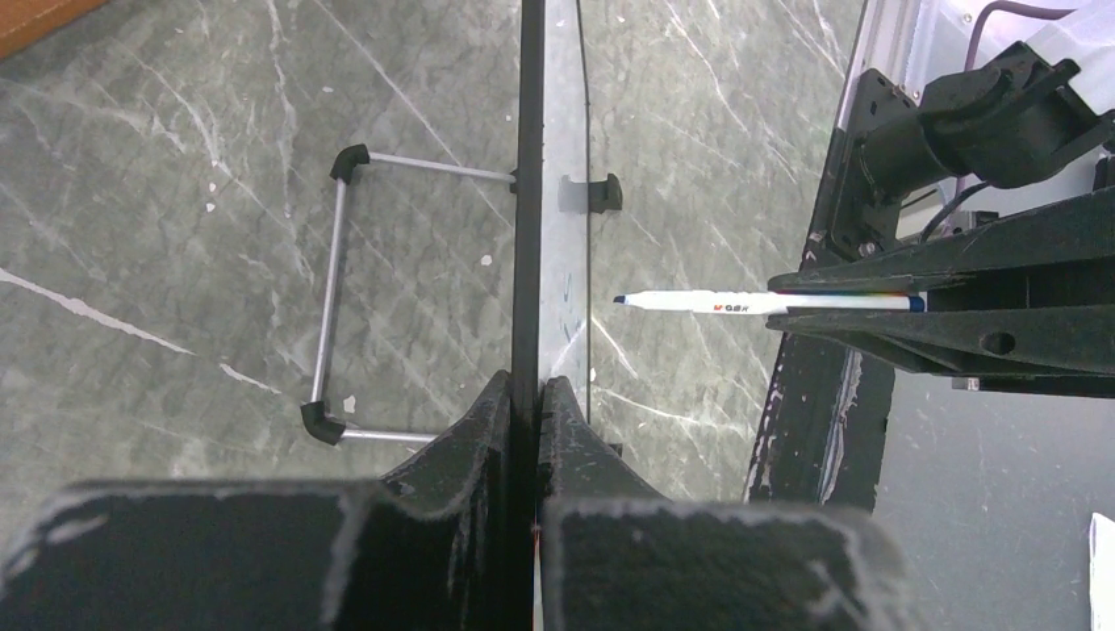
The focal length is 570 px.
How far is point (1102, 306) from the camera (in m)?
0.176
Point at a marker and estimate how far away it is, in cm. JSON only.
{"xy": [756, 303], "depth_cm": 24.1}
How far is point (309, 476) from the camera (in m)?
0.279
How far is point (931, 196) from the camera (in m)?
0.480
